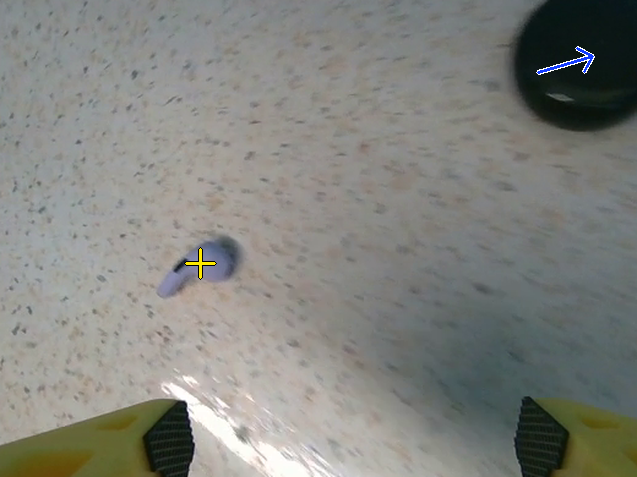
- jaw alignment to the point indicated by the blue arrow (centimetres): right 8, up 6
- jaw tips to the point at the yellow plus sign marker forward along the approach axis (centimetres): 9
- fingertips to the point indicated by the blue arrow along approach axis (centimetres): 9
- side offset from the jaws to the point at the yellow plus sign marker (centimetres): left 6
